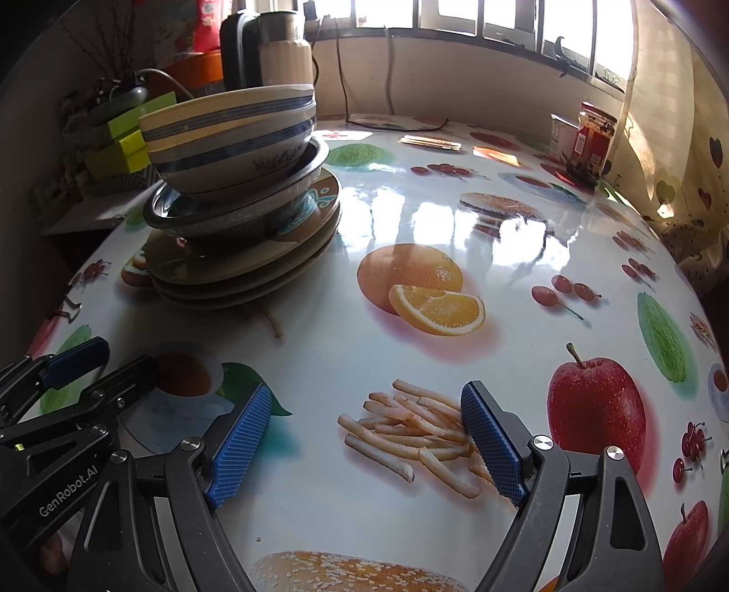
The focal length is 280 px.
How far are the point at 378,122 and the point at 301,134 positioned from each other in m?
0.412

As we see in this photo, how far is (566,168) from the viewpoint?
0.356m

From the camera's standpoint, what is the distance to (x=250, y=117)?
3.93 inches

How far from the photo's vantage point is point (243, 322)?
148 millimetres

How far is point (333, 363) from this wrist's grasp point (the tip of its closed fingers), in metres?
0.019

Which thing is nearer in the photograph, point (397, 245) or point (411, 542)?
point (411, 542)

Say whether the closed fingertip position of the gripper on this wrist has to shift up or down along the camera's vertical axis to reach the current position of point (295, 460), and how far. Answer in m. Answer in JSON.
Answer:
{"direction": "down", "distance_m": 0.026}

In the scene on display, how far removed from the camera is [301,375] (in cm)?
12.7

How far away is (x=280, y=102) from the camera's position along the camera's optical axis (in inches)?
4.13

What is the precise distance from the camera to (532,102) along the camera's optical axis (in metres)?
0.409

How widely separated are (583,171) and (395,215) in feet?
1.185

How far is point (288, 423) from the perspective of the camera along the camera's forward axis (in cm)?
11.2

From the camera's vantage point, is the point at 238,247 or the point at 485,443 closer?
the point at 485,443

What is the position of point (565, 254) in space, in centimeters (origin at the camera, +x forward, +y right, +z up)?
(18.6, 16.8, 4.6)

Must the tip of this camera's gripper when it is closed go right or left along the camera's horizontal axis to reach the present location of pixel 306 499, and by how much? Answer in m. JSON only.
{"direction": "left", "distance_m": 0.024}

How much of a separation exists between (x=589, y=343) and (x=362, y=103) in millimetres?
655

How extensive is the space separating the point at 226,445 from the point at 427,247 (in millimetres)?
167

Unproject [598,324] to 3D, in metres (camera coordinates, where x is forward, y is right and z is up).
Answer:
(0.140, 0.159, -0.010)

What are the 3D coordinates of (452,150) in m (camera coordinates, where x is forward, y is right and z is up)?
(0.334, 0.124, 0.222)

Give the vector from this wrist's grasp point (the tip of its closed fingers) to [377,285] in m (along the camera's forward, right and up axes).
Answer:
(0.034, 0.006, 0.050)

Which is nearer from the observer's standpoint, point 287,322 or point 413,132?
point 287,322

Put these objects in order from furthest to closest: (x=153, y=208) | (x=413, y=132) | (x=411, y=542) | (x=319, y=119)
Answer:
(x=319, y=119)
(x=413, y=132)
(x=153, y=208)
(x=411, y=542)

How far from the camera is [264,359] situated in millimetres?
133

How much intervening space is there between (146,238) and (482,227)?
31.9cm

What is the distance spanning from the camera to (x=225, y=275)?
130mm

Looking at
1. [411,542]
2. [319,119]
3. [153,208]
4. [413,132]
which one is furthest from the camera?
[319,119]

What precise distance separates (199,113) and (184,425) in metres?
0.147
